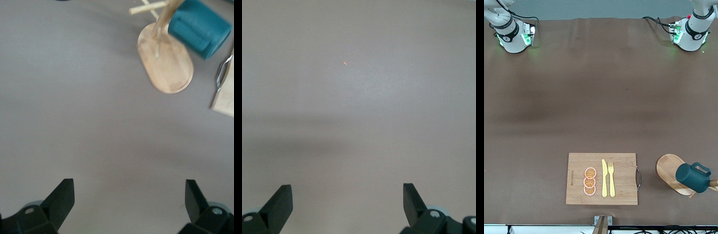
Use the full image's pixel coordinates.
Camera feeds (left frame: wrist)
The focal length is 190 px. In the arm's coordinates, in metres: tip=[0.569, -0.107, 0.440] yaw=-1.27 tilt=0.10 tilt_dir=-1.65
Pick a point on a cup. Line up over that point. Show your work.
Cup: pixel (200, 27)
Where the gripper would land: (125, 121)
Offset right in the image ≈ 0.135 m
Offset up in the image ≈ 0.199 m
Image right, in the arm's axes = (cos(yaw), sin(yaw)) = (cos(-1.27), sin(-1.27)) = (0.296, -0.955)
Image up, in the arm's axes = (-sin(yaw), cos(yaw)) = (0.955, 0.296)
Move = offset right · image right + offset up · image up = 0.135 · (0.296, -0.955) + 0.199 · (0.955, 0.296) = (0.230, -0.070) m
Goal = tip + move = (0.569, -0.107) + (0.230, -0.070) = (0.799, -0.177) m
Length of the move = √(0.230² + (-0.070)²) = 0.240 m
Lined up before the move (within 0.02 m)? 0.240 ≥ 0.02, so no
